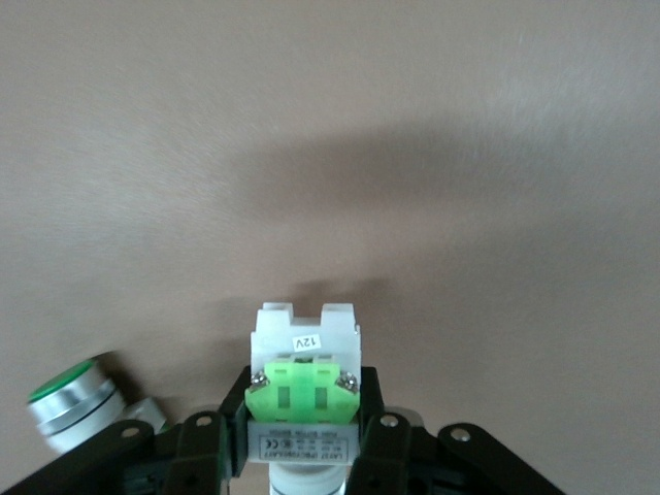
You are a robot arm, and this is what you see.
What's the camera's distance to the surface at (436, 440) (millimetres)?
The depth is 113mm.
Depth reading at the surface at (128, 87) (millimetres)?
Close to 153mm.
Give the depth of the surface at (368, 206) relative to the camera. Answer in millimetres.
167mm from the camera.
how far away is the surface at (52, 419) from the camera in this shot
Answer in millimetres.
About 151mm from the camera.
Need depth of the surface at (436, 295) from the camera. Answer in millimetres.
Around 176mm.
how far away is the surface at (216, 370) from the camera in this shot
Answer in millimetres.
Depth: 176mm.
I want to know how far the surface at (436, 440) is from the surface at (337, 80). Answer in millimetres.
My estimate is 132mm.
